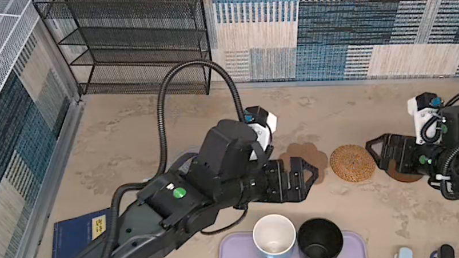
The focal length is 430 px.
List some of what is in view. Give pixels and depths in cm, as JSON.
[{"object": "black mug", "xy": [320, 239], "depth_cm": 87.2}, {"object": "black wire mesh shelf", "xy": [121, 30], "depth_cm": 112.1}]
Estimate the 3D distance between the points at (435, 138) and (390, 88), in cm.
48.6
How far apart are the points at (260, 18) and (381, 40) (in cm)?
33.2
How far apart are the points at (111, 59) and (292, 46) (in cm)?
49.8
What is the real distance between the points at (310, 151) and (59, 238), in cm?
60.4
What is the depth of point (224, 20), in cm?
110.5
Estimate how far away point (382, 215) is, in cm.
97.6
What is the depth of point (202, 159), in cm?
56.0
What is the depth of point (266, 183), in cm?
64.7
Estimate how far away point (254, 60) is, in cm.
120.6
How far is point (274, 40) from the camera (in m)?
1.161
